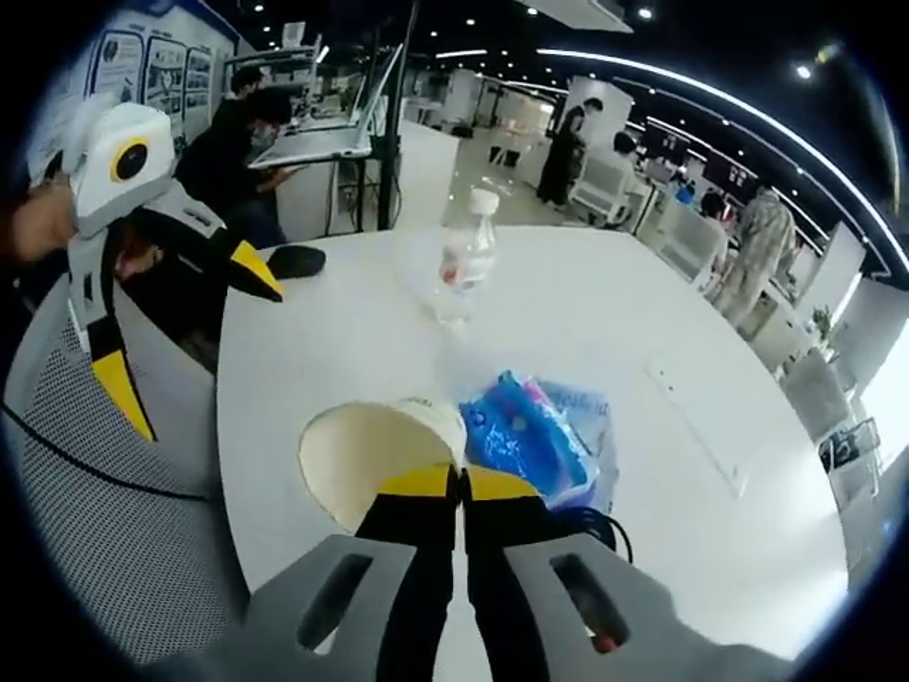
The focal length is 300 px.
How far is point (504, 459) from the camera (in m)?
0.25
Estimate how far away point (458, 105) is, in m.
4.69
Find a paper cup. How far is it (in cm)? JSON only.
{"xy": [358, 446], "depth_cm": 12.0}
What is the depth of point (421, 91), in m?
4.25
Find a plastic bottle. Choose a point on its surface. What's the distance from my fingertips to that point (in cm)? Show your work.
Where the fingertips would meet: at (483, 457), depth ~ 12.8 cm
Plastic bottle: at (469, 249), depth ~ 31.4 cm
Forward = object depth - fingertip depth = 31.4 - 12.8 = 18.6 cm
Right of the fingertips ~ 0.0 cm
Down from the fingertips ~ -14.8 cm
Distance = sqrt(forward**2 + right**2 + down**2) = sqrt(18.6**2 + 0.0**2 + (-14.8)**2) = 23.8 cm
